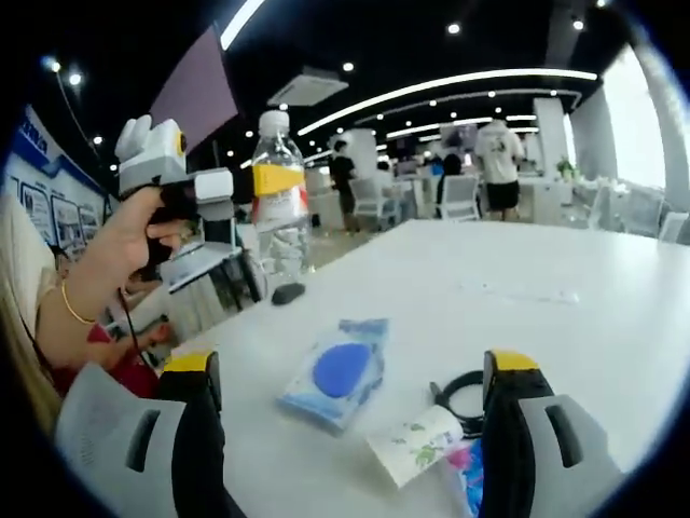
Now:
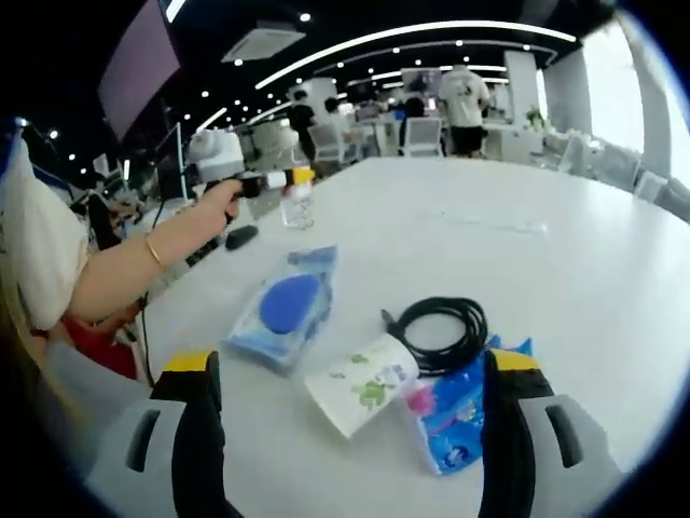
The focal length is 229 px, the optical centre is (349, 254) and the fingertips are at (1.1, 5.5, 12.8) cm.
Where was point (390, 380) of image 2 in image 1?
[441, 443]
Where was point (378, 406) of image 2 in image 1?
[429, 463]
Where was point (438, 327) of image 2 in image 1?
[476, 396]
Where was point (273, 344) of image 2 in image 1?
[327, 407]
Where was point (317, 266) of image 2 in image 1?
[368, 336]
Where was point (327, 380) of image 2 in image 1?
[390, 445]
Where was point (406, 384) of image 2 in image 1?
[452, 446]
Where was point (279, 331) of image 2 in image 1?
[333, 395]
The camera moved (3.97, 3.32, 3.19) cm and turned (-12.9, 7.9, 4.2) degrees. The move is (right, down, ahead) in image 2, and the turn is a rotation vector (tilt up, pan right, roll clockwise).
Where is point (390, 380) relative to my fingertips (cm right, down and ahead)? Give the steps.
Same point in image 1: (441, 443)
Lens distortion: too large to triangulate
Estimated depth ≈ 15.1 cm
Right of the camera ≈ 3.1 cm
Down from the camera ≈ 9.4 cm
From the fingertips = (right, down, depth) - fingertips = (3.1, 9.4, 15.1) - (1.1, 5.5, 12.8) = (2.0, 3.9, 2.3) cm
Between the fingers? no
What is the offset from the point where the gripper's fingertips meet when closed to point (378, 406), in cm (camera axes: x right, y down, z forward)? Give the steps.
Same point in image 1: (429, 463)
Lens distortion: too large to triangulate
Estimated depth ≈ 14.2 cm
Right of the camera ≈ 2.2 cm
Down from the camera ≈ 11.3 cm
From the fingertips = (right, down, depth) - fingertips = (2.2, 11.3, 14.2) - (1.1, 5.5, 12.8) = (1.1, 5.8, 1.4) cm
Between the fingers? no
